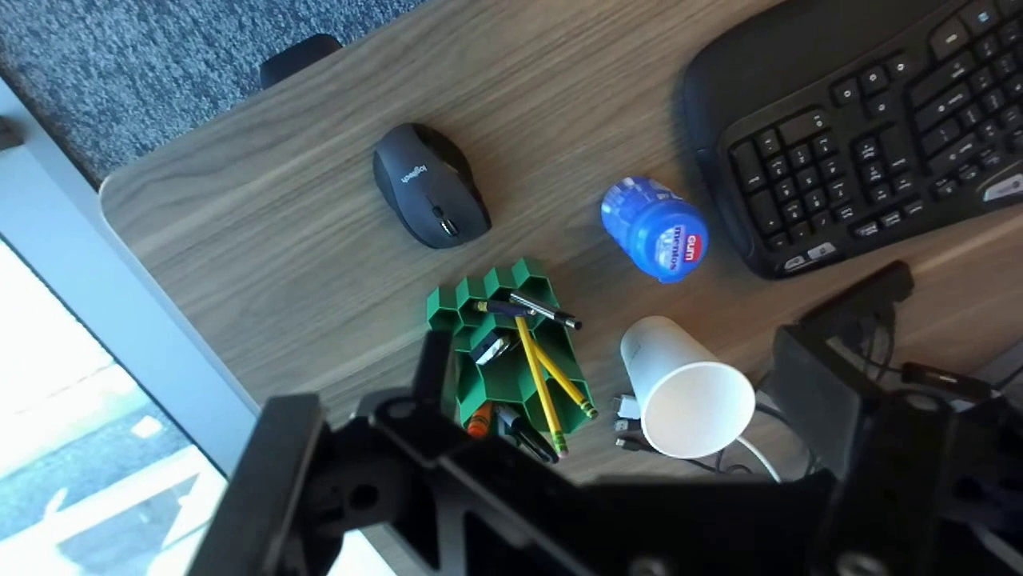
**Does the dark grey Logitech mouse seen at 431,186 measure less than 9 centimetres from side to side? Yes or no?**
yes

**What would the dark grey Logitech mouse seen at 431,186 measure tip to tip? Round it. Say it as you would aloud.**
ten centimetres

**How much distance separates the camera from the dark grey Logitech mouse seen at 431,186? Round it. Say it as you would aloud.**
forty-three centimetres

